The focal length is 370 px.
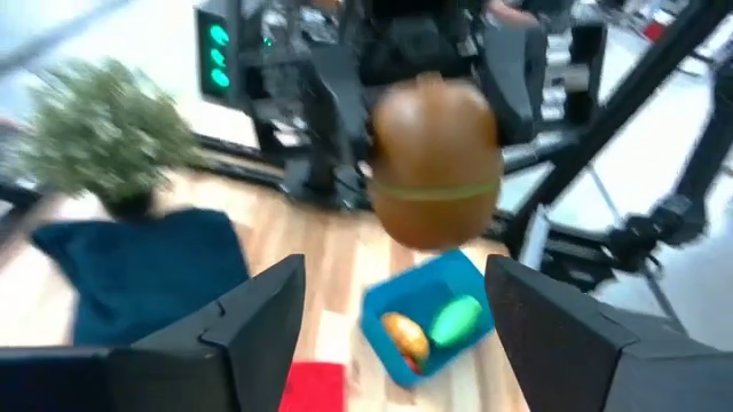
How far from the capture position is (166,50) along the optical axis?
2368mm

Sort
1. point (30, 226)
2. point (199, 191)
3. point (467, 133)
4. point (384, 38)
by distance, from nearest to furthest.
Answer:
point (467, 133)
point (384, 38)
point (30, 226)
point (199, 191)

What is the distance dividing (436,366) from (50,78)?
55.1 centimetres

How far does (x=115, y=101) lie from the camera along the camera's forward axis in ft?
1.275

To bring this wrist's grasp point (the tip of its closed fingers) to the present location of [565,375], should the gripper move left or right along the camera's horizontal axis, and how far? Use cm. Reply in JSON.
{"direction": "right", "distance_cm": 2.8}

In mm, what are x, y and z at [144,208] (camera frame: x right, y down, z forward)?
(-319, -1, 525)

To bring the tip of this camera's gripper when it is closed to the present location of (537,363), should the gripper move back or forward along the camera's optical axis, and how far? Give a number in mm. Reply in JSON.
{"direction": "back", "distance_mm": 28}

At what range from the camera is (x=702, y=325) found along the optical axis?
79.01 inches

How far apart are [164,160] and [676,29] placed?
59.7 cm

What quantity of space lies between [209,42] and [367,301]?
73.04 inches

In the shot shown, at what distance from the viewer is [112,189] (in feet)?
1.347

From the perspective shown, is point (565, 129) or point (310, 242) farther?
point (310, 242)

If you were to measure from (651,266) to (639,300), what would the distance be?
1.631 metres

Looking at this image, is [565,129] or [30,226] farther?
[30,226]

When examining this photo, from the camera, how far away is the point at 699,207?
0.619m

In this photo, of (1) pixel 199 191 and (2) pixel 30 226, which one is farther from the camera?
(1) pixel 199 191

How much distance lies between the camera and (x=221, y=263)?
1.685 ft

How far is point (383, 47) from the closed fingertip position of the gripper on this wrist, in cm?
13.9

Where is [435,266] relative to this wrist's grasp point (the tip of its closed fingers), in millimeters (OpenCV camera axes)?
(91, 67, 453)

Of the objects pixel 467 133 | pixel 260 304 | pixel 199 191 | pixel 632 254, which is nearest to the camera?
pixel 260 304

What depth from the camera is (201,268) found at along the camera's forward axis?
19.67 inches

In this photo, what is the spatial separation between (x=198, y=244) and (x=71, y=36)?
2533mm

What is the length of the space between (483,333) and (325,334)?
0.702ft

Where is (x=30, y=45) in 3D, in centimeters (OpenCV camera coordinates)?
(-188.2, -91.3, 204.7)

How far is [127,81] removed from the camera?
40.3 centimetres

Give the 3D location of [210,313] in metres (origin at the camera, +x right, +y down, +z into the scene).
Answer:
(-0.029, 0.019, 0.069)

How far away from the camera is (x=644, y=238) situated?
26.61 inches
